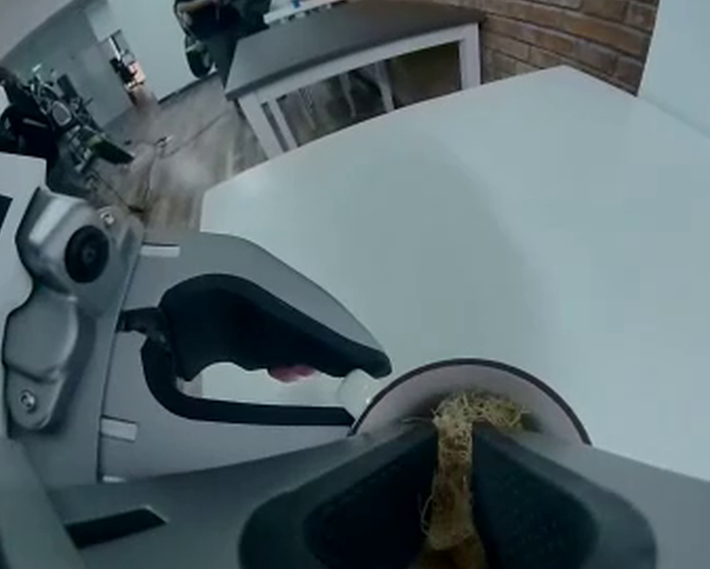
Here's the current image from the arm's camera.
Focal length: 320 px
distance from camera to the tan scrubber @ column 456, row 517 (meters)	0.100
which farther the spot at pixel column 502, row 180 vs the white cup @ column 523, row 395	spot at pixel column 502, row 180
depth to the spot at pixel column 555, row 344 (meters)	0.176
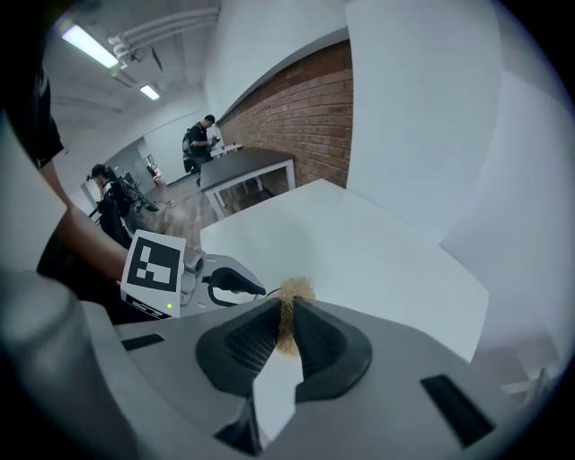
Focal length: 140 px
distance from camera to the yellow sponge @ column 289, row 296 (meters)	0.113
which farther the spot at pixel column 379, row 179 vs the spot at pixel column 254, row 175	spot at pixel column 254, row 175
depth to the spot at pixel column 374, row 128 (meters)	0.319
